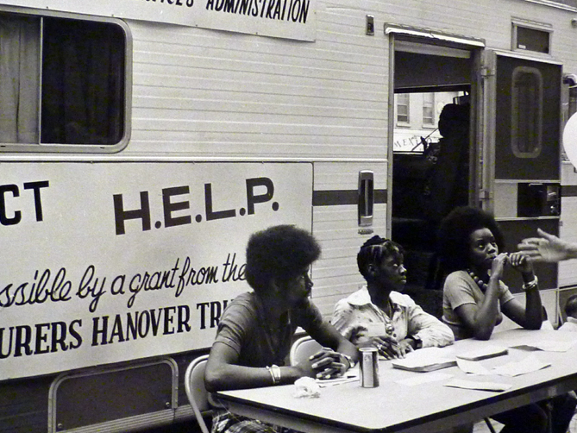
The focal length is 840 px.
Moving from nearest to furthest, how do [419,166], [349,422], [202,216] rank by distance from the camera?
[349,422]
[202,216]
[419,166]

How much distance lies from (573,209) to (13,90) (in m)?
4.59

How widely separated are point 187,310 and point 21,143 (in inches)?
45.5

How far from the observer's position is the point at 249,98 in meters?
4.47

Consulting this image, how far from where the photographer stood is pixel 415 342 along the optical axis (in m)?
4.30

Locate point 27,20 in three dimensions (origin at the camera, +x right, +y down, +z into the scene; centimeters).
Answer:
(-117, -88, 376)

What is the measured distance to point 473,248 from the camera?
15.1 ft

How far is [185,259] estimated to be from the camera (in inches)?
166

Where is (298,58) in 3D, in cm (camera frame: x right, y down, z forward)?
(6, -89, 469)

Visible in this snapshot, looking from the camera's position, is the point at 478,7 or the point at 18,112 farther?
the point at 478,7

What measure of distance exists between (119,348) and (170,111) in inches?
46.1

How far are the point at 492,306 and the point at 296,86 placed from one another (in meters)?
1.60

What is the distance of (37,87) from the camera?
3.81 meters

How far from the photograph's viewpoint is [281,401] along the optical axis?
298 centimetres

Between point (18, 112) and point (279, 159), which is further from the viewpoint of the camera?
point (279, 159)

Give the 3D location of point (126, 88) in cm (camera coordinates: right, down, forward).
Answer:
(-78, -61, 403)

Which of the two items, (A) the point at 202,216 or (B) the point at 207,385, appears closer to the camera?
(B) the point at 207,385

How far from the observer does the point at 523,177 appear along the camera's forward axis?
20.2ft

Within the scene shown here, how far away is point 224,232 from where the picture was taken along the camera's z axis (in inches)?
171

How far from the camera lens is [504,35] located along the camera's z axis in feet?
19.8

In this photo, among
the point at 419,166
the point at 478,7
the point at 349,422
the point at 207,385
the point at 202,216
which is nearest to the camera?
the point at 349,422

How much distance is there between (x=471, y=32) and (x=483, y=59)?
0.71ft

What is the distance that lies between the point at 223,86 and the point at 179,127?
35 cm
